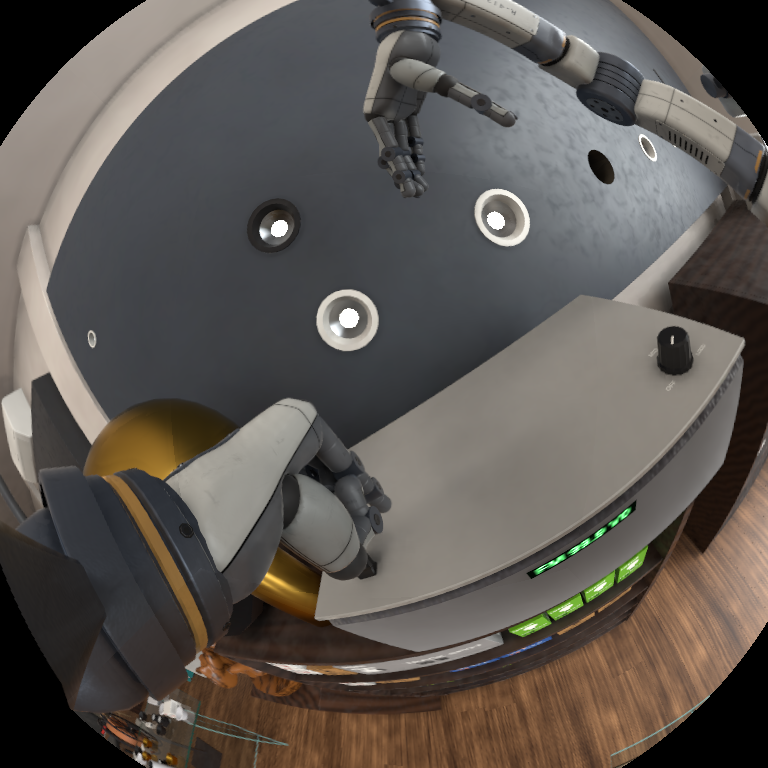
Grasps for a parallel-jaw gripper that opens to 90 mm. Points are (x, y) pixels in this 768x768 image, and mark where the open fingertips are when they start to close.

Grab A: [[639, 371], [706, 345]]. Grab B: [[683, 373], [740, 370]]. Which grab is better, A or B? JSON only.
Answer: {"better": "A", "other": "finger_hits_object"}

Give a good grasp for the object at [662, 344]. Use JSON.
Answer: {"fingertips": [[647, 360], [702, 356]]}

